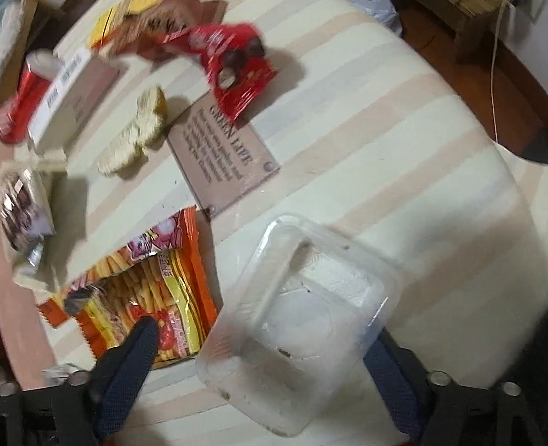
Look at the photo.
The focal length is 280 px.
Q1. What's the depth to the spot at [232, 303], in centimetres? Tell me briefly.
A1. Relative to the camera, the spot at [232, 303] sits at a depth of 12.6 cm.

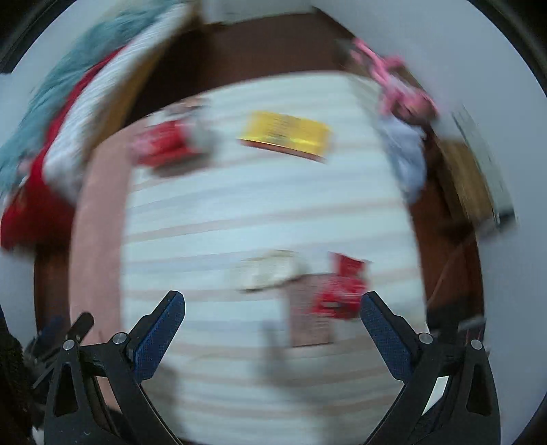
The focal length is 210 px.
Q2. What's the depth to the spot at [272, 406], in centimetres? Tell me briefly.
A2. Relative to the camera, the spot at [272, 406] sits at a depth of 18.1 cm.

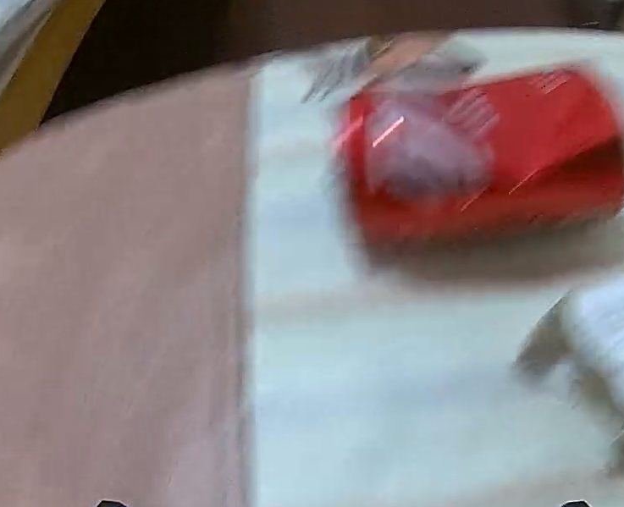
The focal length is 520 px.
Q3. What's the depth to the spot at [549, 197], in centimetres? Tell me briefly.
A3. Relative to the camera, the spot at [549, 197] sits at a depth of 16.3 cm.

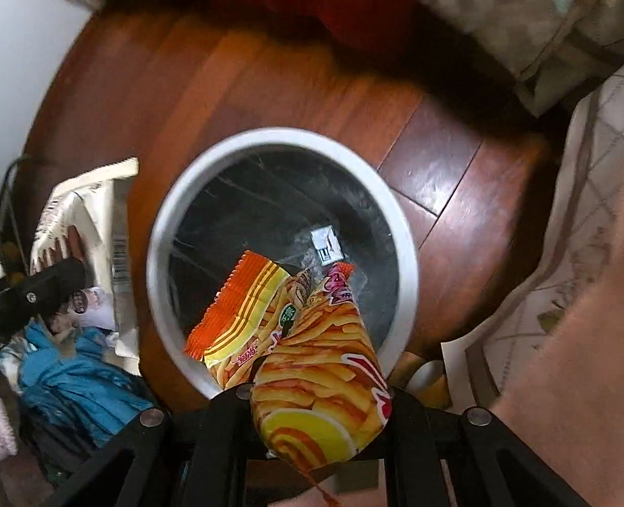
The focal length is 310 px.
Q4. What's the depth to the spot at [471, 91], in centimetres? Tell me briefly.
A4. Relative to the camera, the spot at [471, 91] sits at a depth of 42.2 cm.

